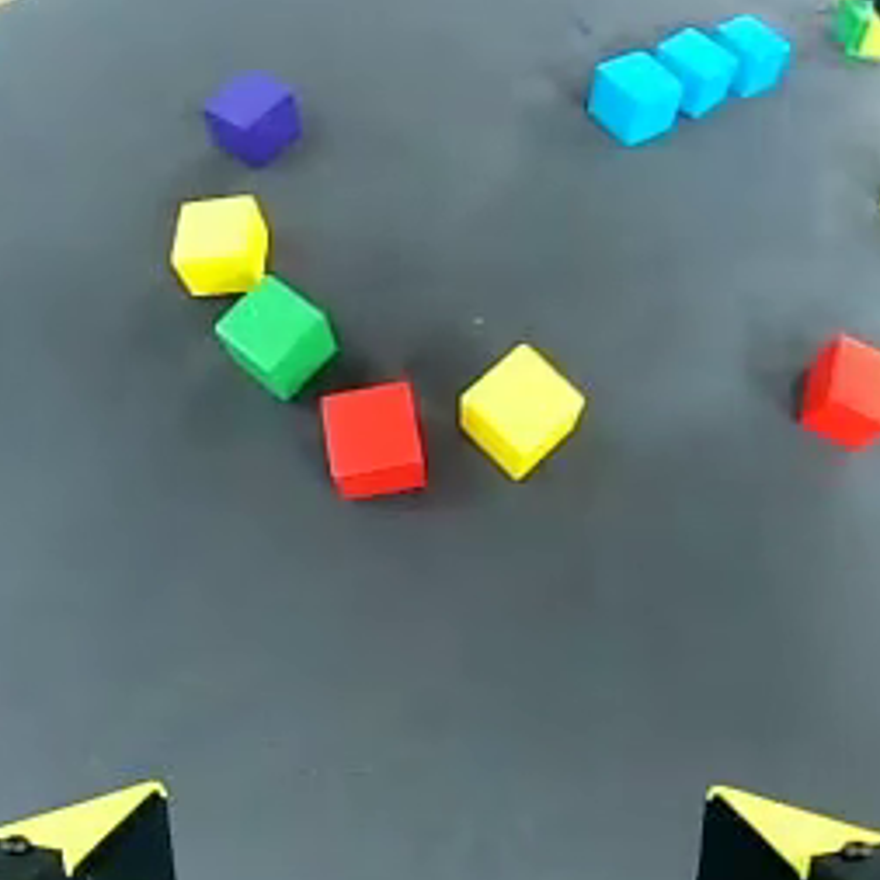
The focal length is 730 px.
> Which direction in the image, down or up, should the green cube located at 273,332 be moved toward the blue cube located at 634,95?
up
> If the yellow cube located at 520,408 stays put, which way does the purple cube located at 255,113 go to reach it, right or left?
right
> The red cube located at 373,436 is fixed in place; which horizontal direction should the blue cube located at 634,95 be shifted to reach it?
left
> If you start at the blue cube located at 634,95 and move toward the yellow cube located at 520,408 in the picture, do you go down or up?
down
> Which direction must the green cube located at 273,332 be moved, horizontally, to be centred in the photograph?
right
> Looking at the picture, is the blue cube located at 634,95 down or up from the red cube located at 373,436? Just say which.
up
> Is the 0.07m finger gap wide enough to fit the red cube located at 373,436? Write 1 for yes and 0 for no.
1
